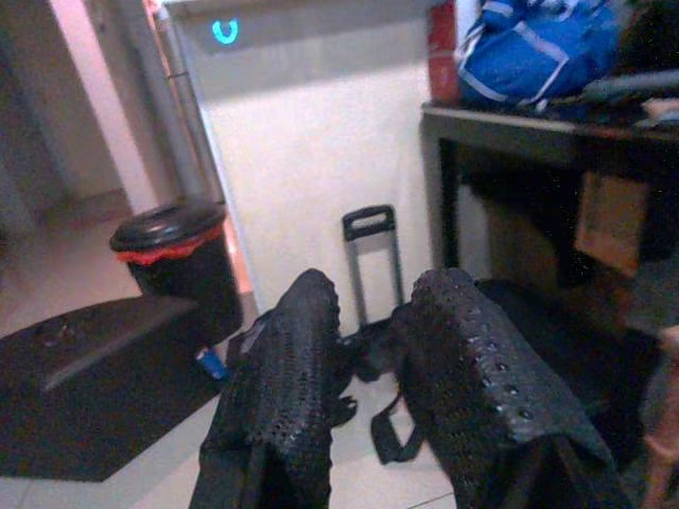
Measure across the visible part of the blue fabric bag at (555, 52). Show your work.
Real size ≈ 28.7 cm
Endpoints: (457, 52), (615, 52)
Apparent size = 615 − 457 = 158 px
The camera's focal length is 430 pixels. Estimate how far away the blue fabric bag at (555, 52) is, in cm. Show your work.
Distance = focal length × real size ÷ apparent size = 430 × 28.7 ÷ 158 = 78.1 cm
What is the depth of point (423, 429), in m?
0.943
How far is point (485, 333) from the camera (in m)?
0.070
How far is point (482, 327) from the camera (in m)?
0.071
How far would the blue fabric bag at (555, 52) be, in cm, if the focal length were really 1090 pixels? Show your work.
Distance = focal length × real size ÷ apparent size = 1090 × 28.7 ÷ 158 = 198.0 cm
